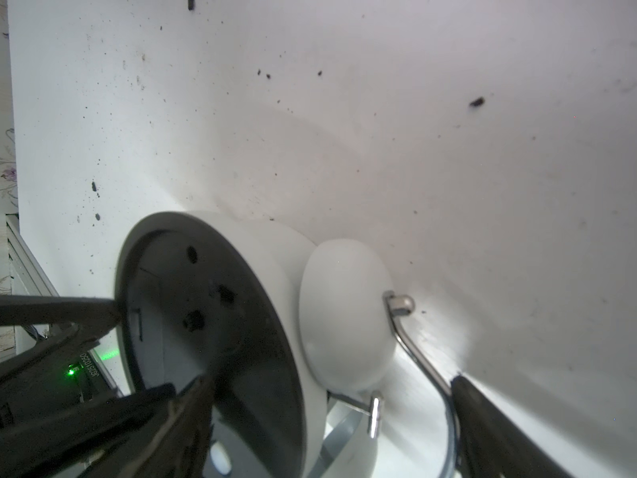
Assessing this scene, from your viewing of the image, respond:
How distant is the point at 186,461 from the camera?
0.265 feet

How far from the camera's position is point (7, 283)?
0.471 meters

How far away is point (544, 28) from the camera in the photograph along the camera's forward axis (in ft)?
0.249

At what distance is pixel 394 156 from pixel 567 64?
5.3 cm

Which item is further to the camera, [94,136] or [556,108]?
[94,136]

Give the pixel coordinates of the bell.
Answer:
[346,315]

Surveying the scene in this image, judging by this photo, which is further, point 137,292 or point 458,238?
point 137,292

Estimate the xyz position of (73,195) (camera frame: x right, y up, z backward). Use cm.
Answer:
(-24.8, 4.1, -27.7)

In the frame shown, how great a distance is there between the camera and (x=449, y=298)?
3.99 inches

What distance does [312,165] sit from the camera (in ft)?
0.405

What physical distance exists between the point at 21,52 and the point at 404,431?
1.588ft

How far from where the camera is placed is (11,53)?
313 millimetres

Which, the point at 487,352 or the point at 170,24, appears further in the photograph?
the point at 170,24

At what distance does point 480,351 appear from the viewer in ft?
0.324

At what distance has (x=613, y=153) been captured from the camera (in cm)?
7.2

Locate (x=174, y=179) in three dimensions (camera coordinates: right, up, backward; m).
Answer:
(-0.096, 0.037, -0.181)

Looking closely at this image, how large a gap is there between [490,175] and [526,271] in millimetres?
32

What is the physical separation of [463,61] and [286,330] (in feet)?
0.322
